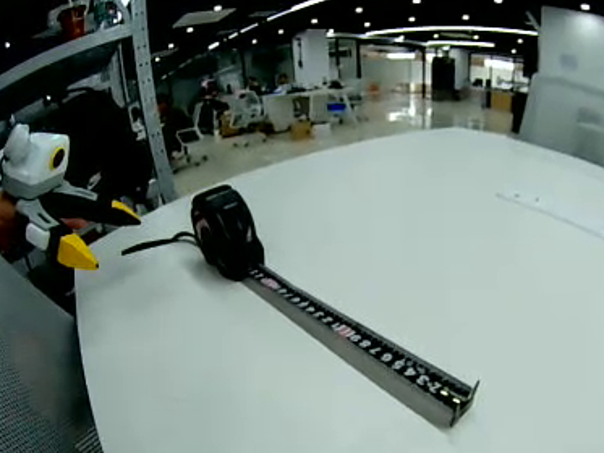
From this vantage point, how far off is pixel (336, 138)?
405 cm
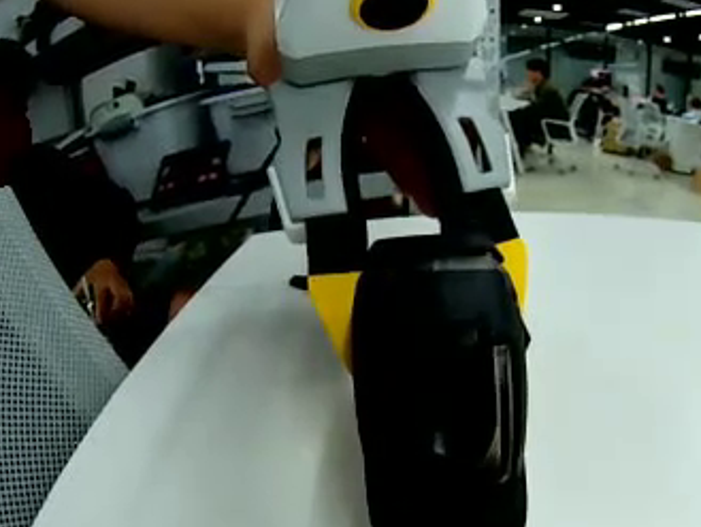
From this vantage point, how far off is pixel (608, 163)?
395 cm
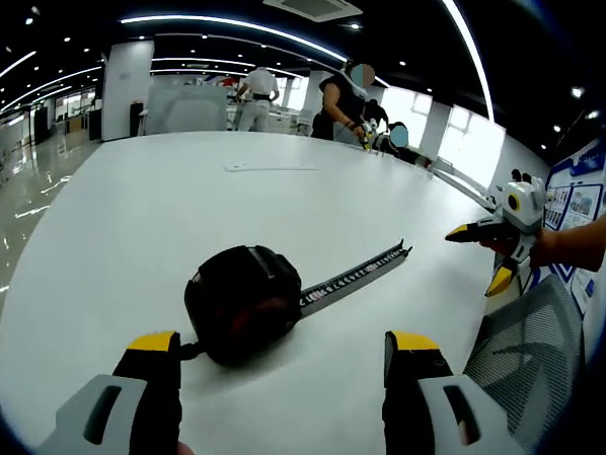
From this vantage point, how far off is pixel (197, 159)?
53 cm
